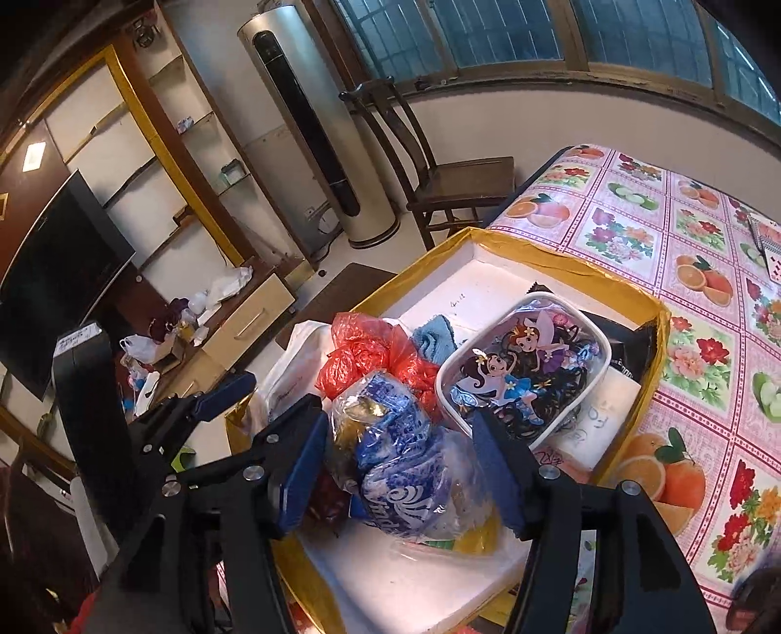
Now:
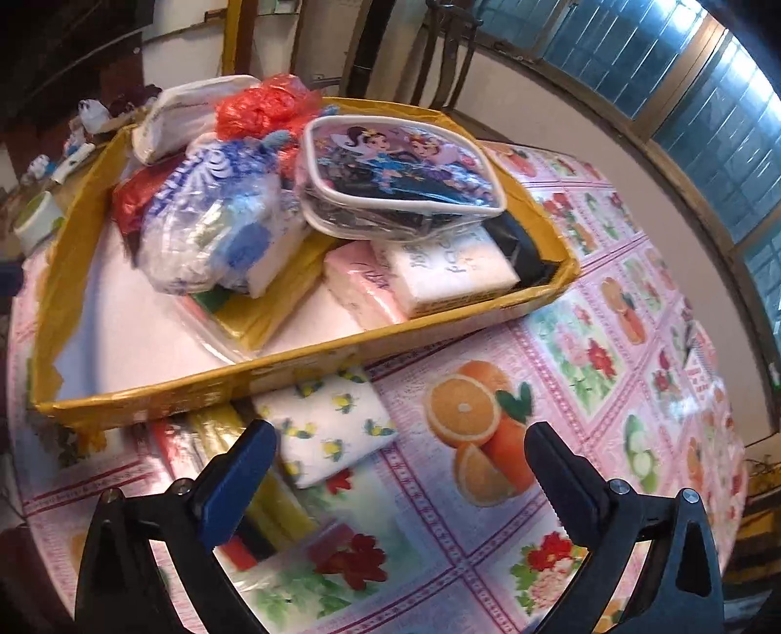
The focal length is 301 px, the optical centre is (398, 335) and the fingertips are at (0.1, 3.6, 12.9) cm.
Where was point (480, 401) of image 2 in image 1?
[647, 468]
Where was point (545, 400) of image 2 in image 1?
[690, 428]
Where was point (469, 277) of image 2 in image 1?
[613, 420]
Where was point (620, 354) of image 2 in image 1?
[723, 329]
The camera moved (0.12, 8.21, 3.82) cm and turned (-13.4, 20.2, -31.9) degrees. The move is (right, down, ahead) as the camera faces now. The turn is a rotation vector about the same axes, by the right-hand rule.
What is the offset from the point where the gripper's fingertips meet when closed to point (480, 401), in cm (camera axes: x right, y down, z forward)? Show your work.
Match in image 1: (647, 468)
Lens distortion: too large to triangulate
Estimated depth ≈ 18.0 cm
Right of the camera ≈ 5.1 cm
Down from the camera ≈ 4.1 cm
Offset = (right, down, depth) - fingertips = (5.1, 4.1, 18.0) - (0.1, 3.6, 12.9) = (5.0, 0.5, 5.1) cm
Between the fingers? no
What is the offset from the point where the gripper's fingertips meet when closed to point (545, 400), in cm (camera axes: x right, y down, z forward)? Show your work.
Match in image 1: (690, 428)
Lens distortion: too large to triangulate
Estimated depth ≈ 19.4 cm
Right of the camera ≈ 10.6 cm
Down from the camera ≈ 4.6 cm
Offset = (right, down, depth) - fingertips = (10.6, 4.6, 19.4) - (0.1, 3.6, 12.9) = (10.5, 1.0, 6.5) cm
Between the fingers? no
